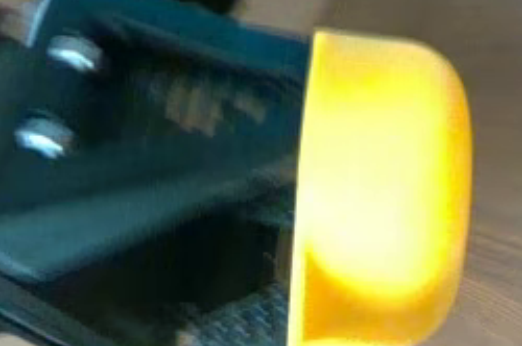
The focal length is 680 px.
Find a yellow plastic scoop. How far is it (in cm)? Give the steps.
Pixel: (385, 138)
Opposite edges: (294, 218), (467, 230)
Span in pixels = sqrt((467 - 294)^2 + (230 - 218)^2) = 173 px
Real span: about 2.8 cm
Depth = focal length * real span / span in pixels = 680 * 2.8 / 173 = 11.0 cm
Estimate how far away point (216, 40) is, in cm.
13.6
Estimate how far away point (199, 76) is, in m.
0.139
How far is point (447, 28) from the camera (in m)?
0.611
